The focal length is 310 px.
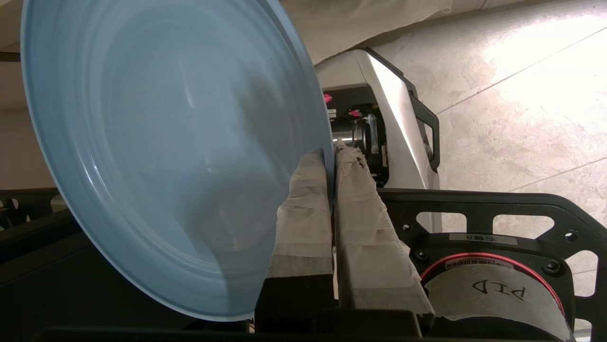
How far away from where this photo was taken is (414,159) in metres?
0.82

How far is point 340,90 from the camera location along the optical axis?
0.83 meters

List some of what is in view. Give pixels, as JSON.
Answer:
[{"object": "light-blue plate", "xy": [157, 157]}]

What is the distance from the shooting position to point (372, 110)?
83.7 cm

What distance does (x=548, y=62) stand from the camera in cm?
83.3

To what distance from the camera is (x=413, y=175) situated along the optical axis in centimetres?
84.3

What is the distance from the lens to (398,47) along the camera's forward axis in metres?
0.98

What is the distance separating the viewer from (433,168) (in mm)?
841

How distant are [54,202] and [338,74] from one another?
26.76 inches

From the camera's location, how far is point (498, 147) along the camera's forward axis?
95.0cm

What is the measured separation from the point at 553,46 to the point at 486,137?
0.29 metres

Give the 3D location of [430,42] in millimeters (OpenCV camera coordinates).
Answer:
(383, -398, 935)

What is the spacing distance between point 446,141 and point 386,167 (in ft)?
0.92

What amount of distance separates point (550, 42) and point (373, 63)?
0.49 m

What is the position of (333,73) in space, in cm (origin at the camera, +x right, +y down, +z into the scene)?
(7.6, -27.0, 83.8)
